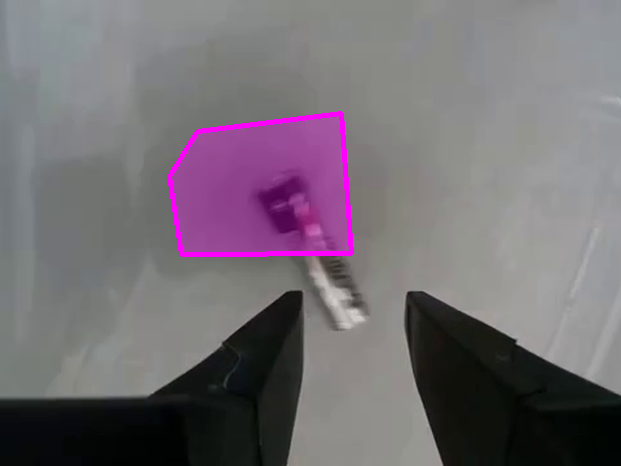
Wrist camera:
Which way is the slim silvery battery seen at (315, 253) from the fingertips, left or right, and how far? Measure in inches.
left 0.4

